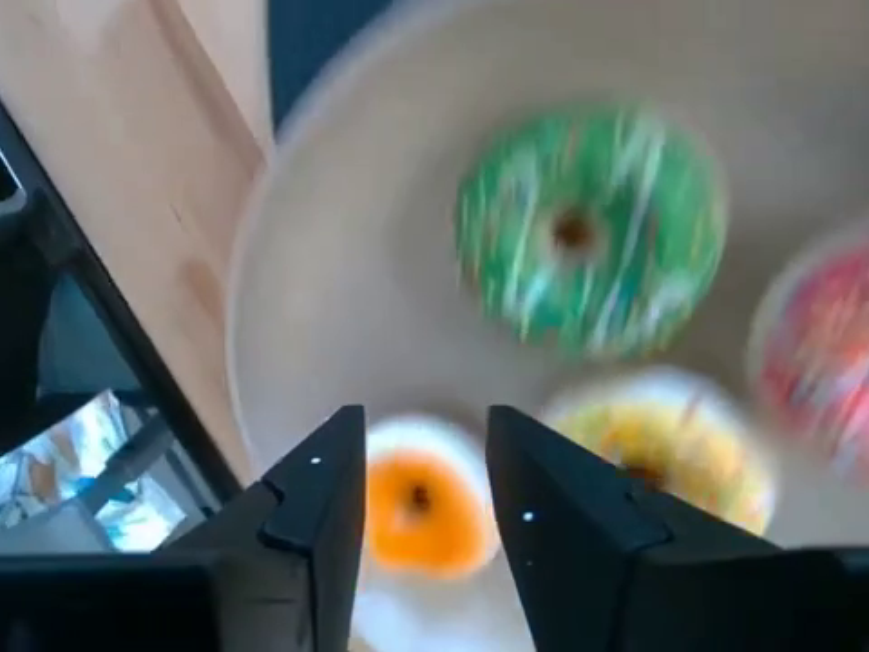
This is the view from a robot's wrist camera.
Input: If the pink donut at (849,335) were moved halfway toward the green donut at (592,207), would it then be right of the green donut at (592,207) in the camera's view?
A: yes B: no
Output: A
Input: In this frame rotated by 180 degrees, is the green donut at (592,207) to the left or right of the pink donut at (849,335)?
A: right B: left
Output: A
Input: Rejecting the object shown lower in the frame, which of the pink donut at (849,335) or the green donut at (592,207) would be chosen?
A: the green donut B: the pink donut
Output: A
